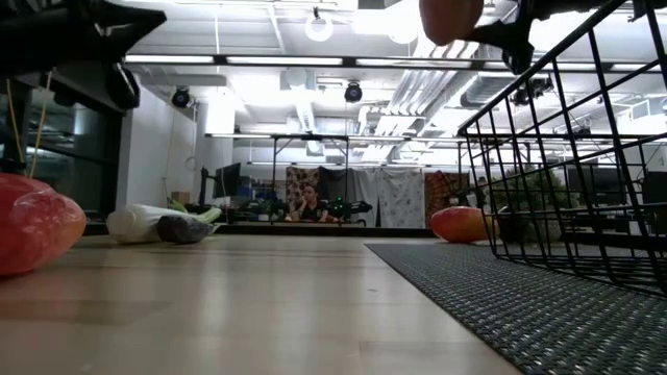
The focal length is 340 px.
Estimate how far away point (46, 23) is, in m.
0.372
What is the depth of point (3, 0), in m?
0.382
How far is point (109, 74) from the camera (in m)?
0.440
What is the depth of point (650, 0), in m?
0.373
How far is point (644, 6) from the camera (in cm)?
38.2
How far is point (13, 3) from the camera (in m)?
0.396
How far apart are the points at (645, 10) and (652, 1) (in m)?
0.015
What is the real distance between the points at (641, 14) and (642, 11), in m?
0.003
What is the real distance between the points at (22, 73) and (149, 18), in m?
0.156
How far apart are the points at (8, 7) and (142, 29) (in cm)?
14.3
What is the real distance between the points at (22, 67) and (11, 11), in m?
0.075
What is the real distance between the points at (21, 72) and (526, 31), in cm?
60.8
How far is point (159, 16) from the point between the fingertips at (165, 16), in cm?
0.9
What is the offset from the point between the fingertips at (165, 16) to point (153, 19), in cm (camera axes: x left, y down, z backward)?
0.9, 0.9, 1.1
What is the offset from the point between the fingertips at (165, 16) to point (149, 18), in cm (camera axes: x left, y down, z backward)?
1.2, 1.0, 1.5
